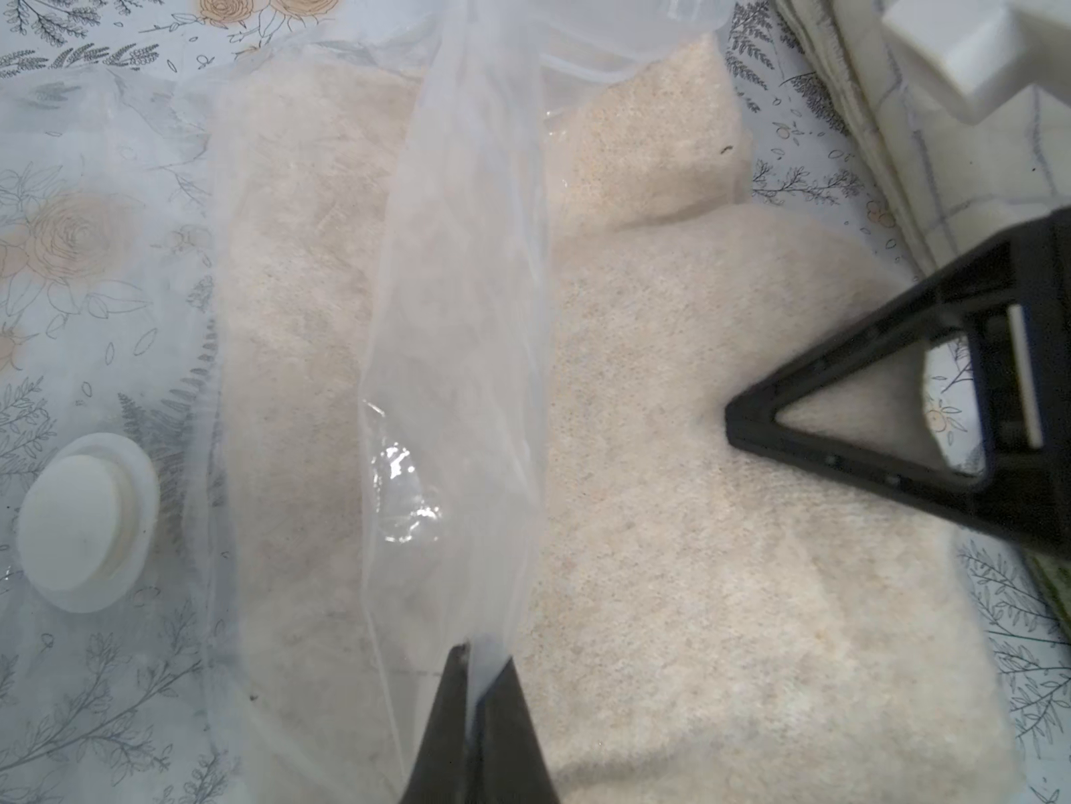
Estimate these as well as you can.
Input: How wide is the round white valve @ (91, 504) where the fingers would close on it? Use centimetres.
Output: 4.8cm.
